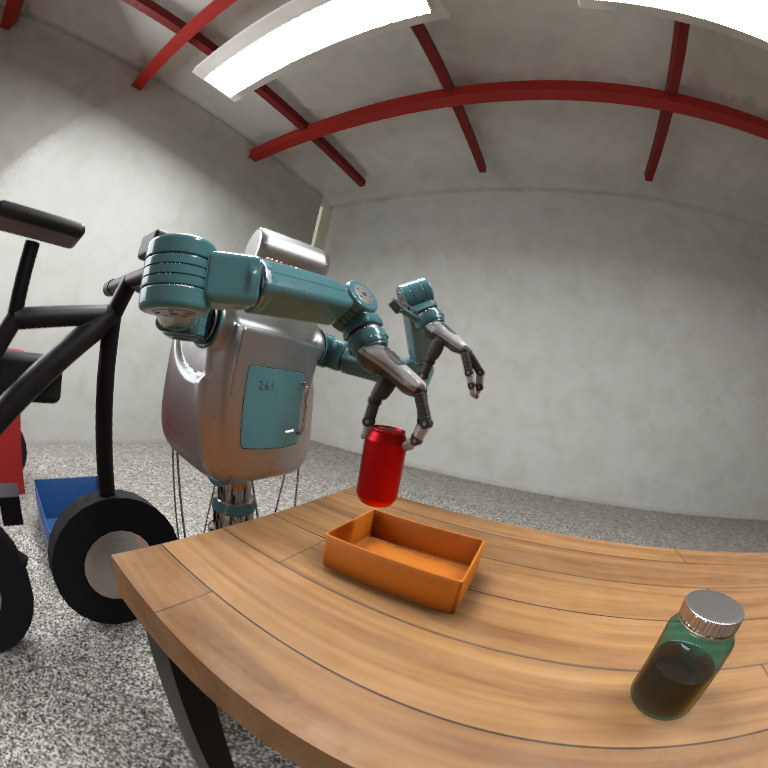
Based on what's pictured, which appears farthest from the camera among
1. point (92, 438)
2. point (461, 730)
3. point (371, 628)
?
point (92, 438)

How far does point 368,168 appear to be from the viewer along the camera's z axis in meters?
4.640

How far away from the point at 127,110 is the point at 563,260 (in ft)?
19.938

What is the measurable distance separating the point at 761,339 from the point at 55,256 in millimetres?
8801

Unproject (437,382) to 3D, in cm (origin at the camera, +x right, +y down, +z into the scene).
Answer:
(77.9, -2.2, 486.2)

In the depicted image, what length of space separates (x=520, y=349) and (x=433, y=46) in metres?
3.848

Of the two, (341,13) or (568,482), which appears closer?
(341,13)

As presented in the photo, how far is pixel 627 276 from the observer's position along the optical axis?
366.7 centimetres

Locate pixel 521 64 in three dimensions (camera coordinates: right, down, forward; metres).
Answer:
(1.389, -3.227, 2.095)

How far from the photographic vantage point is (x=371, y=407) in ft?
1.708

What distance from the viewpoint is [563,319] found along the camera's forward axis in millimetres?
4091

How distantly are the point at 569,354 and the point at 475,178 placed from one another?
303.6cm

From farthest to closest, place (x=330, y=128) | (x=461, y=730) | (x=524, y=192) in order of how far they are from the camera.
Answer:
1. (x=524, y=192)
2. (x=330, y=128)
3. (x=461, y=730)

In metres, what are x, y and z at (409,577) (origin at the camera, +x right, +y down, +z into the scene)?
(0.035, 0.264, 0.407)

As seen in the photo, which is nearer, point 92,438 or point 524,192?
point 92,438

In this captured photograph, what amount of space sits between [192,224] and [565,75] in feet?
15.481

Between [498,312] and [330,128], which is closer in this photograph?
[330,128]

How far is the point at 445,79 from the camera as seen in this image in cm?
241.5

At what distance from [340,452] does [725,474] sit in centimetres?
590.1

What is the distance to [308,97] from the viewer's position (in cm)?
305.0

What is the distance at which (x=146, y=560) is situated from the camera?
0.349 metres

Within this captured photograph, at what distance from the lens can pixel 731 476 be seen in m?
2.736

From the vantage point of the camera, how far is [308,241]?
18.322 feet
